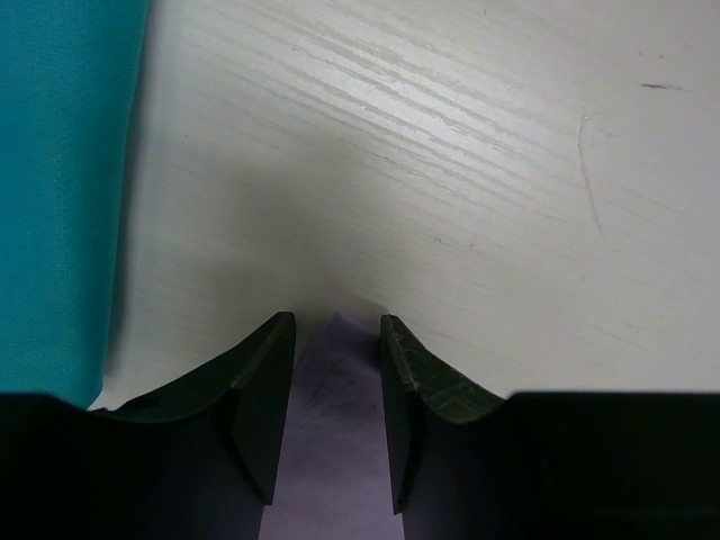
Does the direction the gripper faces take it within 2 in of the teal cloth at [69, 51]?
no
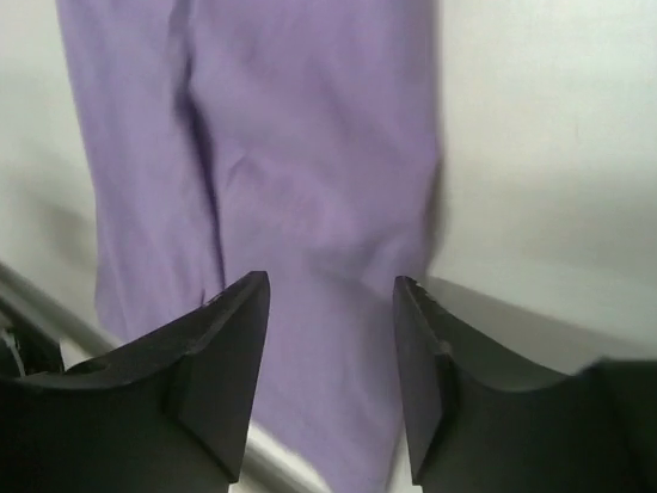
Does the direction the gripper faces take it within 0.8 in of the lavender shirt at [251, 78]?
no
